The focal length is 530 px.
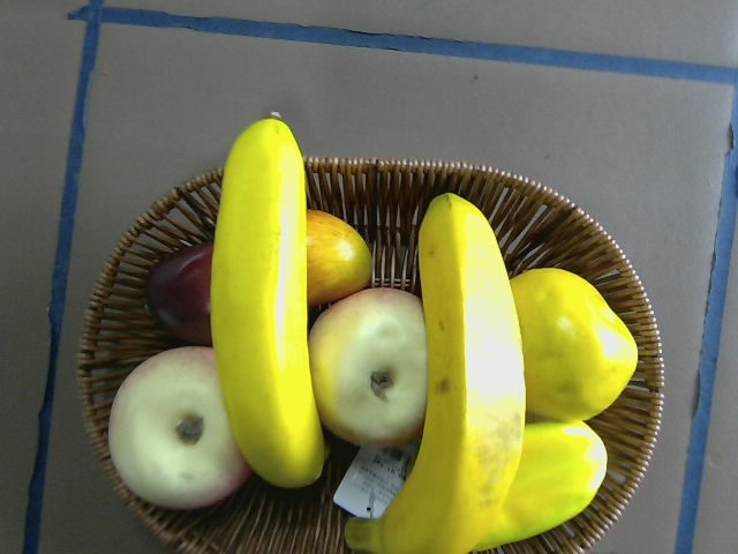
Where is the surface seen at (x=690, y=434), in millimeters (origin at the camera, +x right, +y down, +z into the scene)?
(193, 96, 320)

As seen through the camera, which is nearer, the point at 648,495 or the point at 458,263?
the point at 458,263

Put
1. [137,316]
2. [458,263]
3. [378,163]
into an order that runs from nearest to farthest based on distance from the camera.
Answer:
[458,263]
[378,163]
[137,316]

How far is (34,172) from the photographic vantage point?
34.1 cm

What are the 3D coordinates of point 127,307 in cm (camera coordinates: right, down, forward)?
(-13.9, 1.9, 30.6)

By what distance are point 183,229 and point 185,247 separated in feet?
0.064

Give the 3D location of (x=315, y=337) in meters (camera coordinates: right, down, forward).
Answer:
(-0.027, 0.031, 0.264)

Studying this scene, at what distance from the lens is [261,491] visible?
300mm

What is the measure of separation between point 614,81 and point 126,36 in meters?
0.304

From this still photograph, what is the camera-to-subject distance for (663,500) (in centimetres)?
32.1

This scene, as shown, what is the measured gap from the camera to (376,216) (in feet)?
1.023

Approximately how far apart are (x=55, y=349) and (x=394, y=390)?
0.231 metres

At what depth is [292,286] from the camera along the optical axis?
23.4 cm

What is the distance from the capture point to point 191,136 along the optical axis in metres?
0.335

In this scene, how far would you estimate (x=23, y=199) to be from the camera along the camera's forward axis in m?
0.341

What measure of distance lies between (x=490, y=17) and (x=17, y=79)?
0.302m

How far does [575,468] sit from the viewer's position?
259 millimetres

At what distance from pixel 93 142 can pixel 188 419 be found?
0.196 m

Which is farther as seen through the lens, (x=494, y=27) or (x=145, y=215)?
(x=494, y=27)

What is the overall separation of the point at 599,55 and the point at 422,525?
11.11 inches

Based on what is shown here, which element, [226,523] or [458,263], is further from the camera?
[226,523]

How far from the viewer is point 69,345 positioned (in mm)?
340

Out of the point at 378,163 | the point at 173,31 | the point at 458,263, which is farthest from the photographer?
the point at 173,31
